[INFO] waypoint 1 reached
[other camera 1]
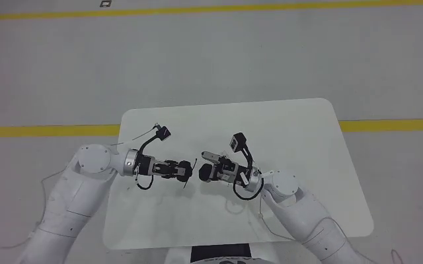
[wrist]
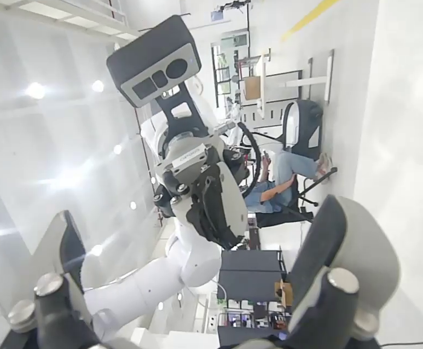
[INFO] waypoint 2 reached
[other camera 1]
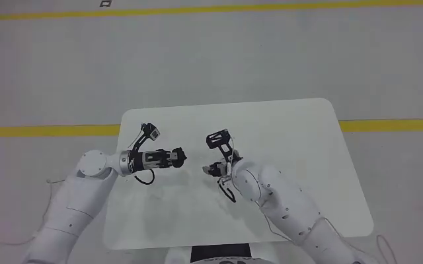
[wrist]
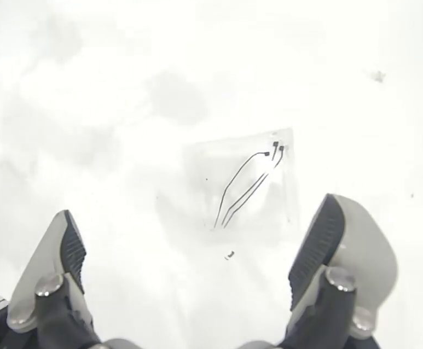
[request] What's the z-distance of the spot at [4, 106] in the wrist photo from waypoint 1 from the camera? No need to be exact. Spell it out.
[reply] three hundred ninety-eight centimetres
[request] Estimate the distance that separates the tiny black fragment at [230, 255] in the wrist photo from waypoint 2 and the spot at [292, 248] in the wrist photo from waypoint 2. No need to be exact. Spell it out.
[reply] six centimetres
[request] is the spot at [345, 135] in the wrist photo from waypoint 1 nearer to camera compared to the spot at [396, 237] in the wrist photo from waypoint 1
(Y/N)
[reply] N
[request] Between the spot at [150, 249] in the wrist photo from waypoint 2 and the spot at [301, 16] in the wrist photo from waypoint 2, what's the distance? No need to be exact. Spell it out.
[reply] twenty-seven centimetres
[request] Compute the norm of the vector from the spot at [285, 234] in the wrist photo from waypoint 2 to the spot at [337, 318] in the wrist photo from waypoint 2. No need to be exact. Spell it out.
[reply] eighteen centimetres
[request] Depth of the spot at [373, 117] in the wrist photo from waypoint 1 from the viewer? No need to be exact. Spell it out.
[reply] forty-two centimetres
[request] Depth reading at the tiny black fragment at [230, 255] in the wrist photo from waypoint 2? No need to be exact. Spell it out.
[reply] twenty-five centimetres
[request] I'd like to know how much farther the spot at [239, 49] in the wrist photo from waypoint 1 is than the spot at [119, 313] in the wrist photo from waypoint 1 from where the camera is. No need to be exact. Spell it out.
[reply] six hundred seven centimetres
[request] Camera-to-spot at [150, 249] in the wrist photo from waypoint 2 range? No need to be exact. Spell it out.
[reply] twenty-six centimetres
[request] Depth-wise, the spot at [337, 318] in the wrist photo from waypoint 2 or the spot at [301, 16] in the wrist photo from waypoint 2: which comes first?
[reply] the spot at [337, 318] in the wrist photo from waypoint 2
